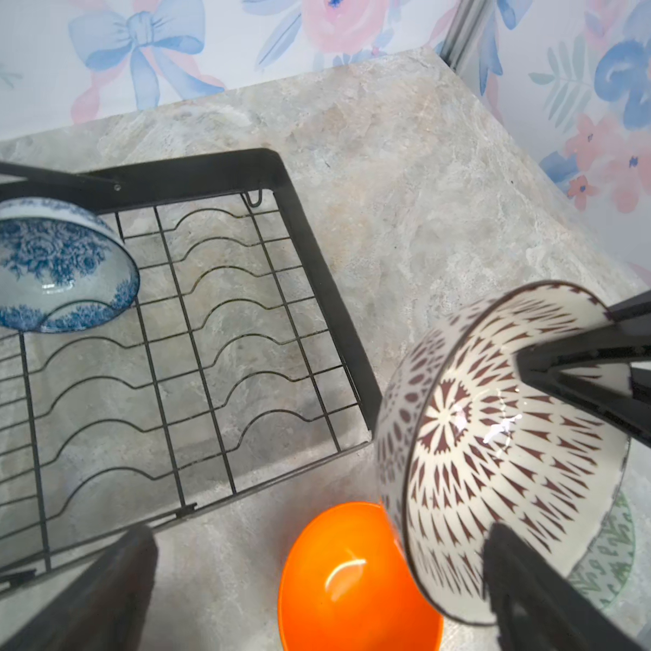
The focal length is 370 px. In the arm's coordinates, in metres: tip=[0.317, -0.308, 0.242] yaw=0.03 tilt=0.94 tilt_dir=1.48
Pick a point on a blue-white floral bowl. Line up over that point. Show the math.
Blue-white floral bowl: at (41, 265)
Spot straight below the gripper: (270, 533)
Error right in the picture ≈ -0.204 m
Error up in the picture ≈ 0.192 m
Picture right, in the arm's axes = (cos(yaw), sin(yaw)) = (cos(0.03), sin(0.03)) = (1.000, 0.030)
Picture up, in the arm's axes = (-sin(yaw), cos(yaw)) = (-0.030, 1.000)
Move = error right * picture right + error up * picture up = -0.204 * (1.000, 0.030) + 0.192 * (-0.030, 1.000) = (-0.210, 0.186) m
New position = tip + move = (0.317, -0.308) + (-0.210, 0.186) = (0.107, -0.122) m
Length of the move = sqrt((-0.210)^2 + 0.186^2) = 0.281 m
Lined up before moving (within 0.02 m)? 0.281 >= 0.02, so no
